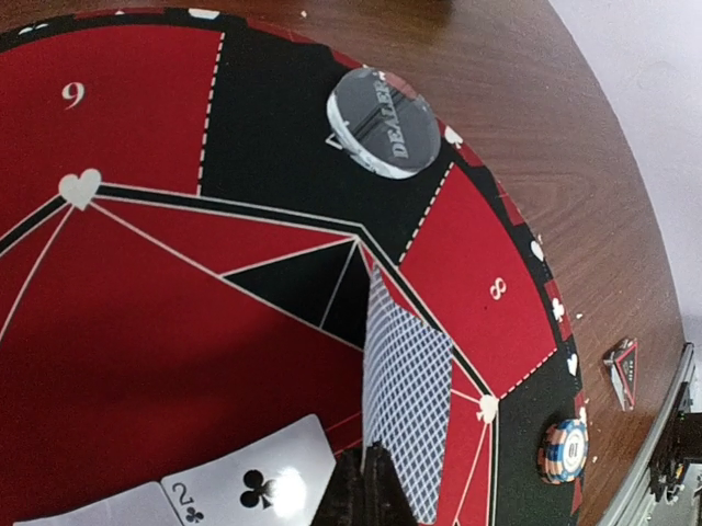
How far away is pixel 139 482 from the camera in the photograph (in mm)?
93

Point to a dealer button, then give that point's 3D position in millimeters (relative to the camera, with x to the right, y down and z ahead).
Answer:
(383, 107), at (11, -82, 169)

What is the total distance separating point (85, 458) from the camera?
8.5cm

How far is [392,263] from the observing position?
161 millimetres

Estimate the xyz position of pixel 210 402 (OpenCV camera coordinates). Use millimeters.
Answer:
(-51, 43, 111)

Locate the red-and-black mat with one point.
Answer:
[143,329]

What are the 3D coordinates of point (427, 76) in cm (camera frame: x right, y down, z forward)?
(4.2, -12.6, 21.1)

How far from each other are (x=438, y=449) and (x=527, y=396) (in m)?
0.078

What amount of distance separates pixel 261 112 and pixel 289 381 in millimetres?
111

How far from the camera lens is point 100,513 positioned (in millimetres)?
81

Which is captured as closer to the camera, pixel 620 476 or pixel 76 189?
pixel 76 189

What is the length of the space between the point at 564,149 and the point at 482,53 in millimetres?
115

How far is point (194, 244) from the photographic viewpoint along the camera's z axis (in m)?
0.120

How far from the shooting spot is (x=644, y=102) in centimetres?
43.7

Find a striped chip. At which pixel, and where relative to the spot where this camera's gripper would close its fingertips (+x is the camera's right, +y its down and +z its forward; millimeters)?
(564, 450), offset (120, 53, 87)

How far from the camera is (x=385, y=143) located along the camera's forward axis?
0.164 metres

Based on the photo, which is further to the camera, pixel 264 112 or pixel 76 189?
pixel 264 112

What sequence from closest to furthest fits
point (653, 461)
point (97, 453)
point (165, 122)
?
point (97, 453) < point (165, 122) < point (653, 461)

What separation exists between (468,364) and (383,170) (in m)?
0.101

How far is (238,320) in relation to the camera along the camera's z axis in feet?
0.403
